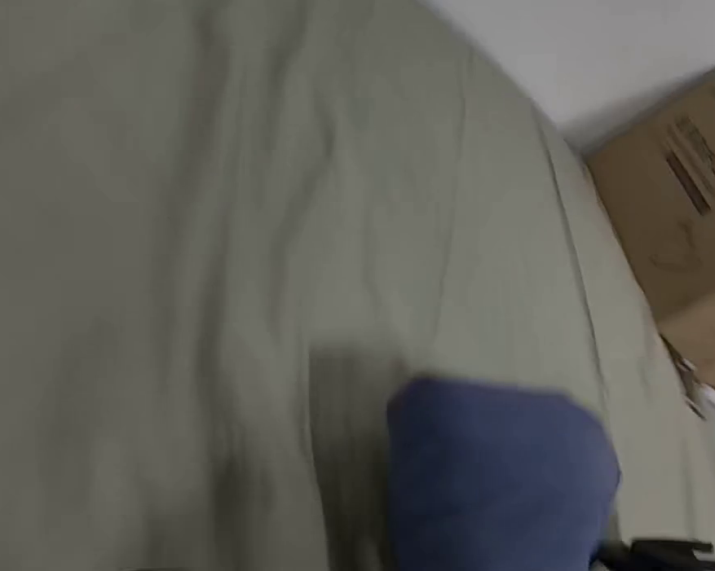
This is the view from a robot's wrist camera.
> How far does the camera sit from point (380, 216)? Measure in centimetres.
27.4 centimetres.
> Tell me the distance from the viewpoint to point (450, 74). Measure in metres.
0.566 metres.
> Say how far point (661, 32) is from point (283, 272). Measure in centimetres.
117.0 centimetres.
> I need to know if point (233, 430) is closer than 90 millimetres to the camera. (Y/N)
N.
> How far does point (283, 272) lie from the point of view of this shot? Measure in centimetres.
20.0 centimetres.
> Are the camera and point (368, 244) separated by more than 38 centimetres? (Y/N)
N.
